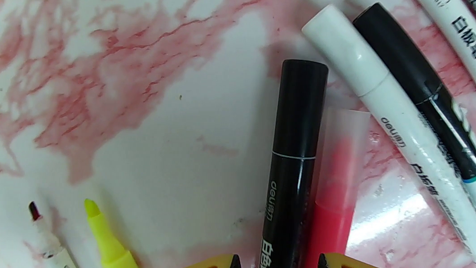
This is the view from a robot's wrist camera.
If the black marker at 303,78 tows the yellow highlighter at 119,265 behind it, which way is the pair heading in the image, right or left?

right

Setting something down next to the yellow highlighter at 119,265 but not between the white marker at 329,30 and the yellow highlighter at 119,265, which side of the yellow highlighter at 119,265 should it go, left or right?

left

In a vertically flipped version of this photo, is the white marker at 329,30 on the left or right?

right

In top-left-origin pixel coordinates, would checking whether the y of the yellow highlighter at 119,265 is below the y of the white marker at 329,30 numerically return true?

no

